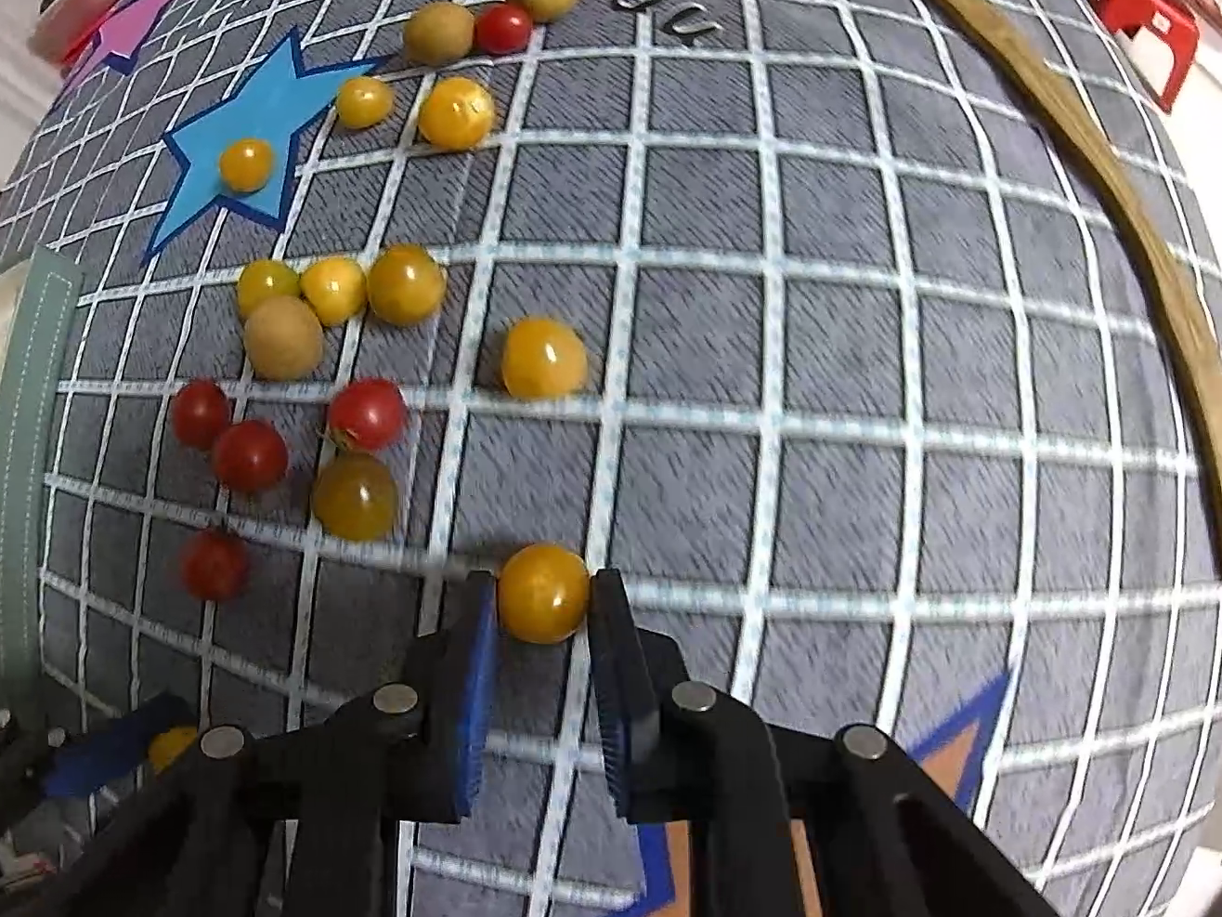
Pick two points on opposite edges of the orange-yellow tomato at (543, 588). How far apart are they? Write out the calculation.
True size ~ 2.2 cm
Opposite edges: (543, 543), (543, 645)
Apparent size = 645 - 543 = 102 px
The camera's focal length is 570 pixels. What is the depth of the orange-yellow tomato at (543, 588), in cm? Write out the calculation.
Distance = focal length * true size / apparent size = 570 * 2.2 / 102 = 12.3 cm
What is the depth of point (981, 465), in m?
0.116
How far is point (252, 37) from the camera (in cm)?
21.8
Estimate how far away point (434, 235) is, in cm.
16.1
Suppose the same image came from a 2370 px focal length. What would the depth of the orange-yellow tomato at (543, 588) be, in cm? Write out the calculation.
Distance = focal length * true size / apparent size = 2370 * 2.2 / 102 = 51.1 cm
